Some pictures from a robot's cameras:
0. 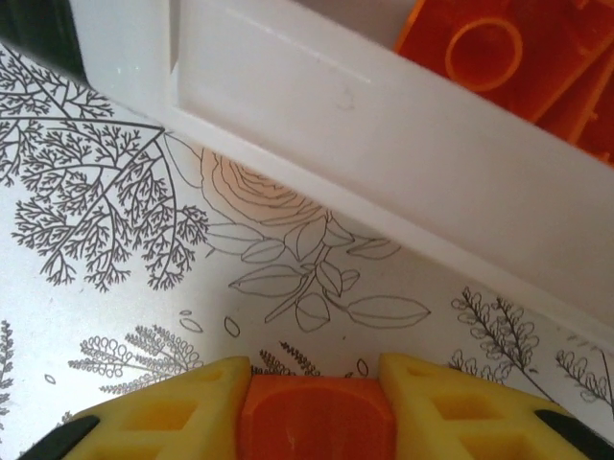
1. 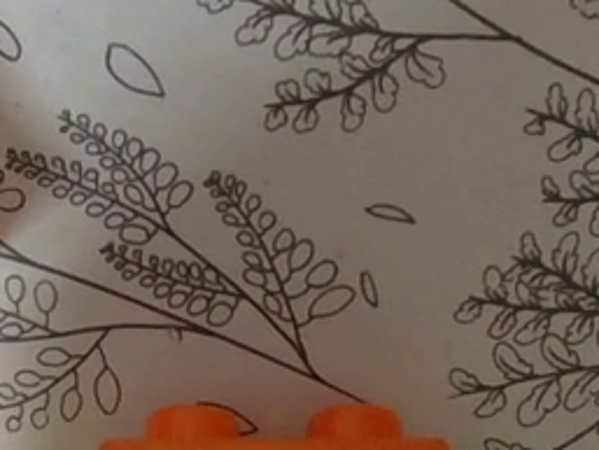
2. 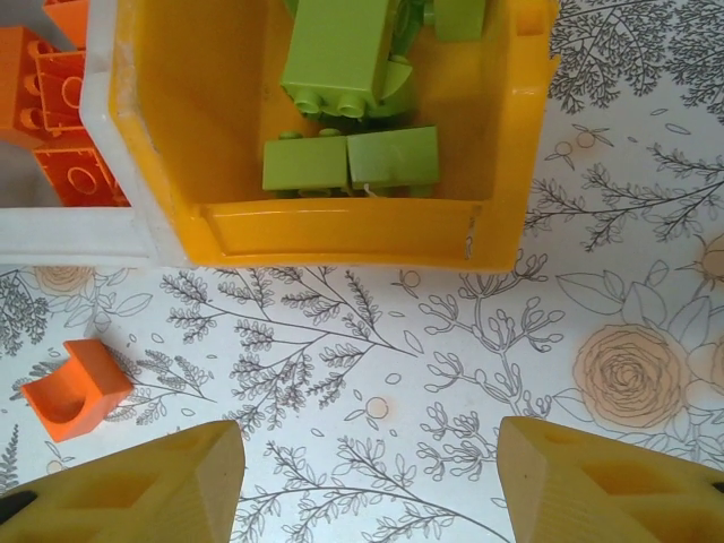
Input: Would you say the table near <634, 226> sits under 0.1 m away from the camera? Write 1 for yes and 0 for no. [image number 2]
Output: 0
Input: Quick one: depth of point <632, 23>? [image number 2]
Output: 0.176 m
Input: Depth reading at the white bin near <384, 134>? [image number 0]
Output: 0.051 m
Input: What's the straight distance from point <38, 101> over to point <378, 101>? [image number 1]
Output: 0.034 m
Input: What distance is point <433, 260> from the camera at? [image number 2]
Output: 0.149 m
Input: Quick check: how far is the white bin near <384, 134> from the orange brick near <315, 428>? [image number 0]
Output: 0.063 m
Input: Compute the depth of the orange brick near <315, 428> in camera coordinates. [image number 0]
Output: 0.080 m
